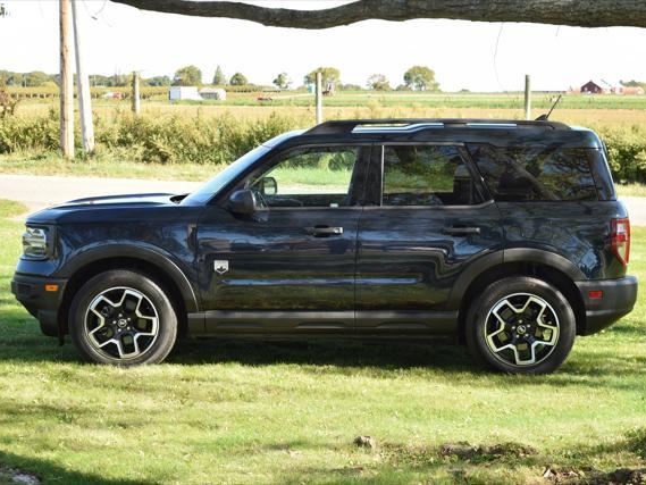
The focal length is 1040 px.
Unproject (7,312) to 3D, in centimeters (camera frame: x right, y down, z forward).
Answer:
(-299, 67, 981)

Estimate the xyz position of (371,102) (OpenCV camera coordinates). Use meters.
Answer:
(1.31, -3.76, 27.87)

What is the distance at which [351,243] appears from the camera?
7.32 m

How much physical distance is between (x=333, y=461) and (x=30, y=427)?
6.06ft

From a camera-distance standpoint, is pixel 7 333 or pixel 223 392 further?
pixel 7 333

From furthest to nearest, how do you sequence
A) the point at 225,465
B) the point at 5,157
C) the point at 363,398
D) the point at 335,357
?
1. the point at 5,157
2. the point at 335,357
3. the point at 363,398
4. the point at 225,465

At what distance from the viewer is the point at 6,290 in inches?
433

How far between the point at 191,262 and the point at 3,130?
24.2m

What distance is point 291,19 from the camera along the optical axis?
5325 millimetres

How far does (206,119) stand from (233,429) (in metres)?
22.3

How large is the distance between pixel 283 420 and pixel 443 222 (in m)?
2.07

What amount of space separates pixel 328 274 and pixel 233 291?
2.28 ft

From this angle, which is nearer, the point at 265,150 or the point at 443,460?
the point at 443,460

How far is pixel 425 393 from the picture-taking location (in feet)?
22.2

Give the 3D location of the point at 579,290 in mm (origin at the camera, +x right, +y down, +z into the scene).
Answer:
(1824, 339, 7358)

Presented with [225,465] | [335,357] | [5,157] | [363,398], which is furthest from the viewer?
[5,157]

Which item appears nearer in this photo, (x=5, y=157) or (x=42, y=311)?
(x=42, y=311)

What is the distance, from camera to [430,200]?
24.3ft

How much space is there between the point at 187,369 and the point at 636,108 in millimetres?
36443

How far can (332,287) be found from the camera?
7359mm

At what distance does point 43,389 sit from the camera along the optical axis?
6.78 m

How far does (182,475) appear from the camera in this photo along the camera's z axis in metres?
4.94

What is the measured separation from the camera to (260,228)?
736 cm
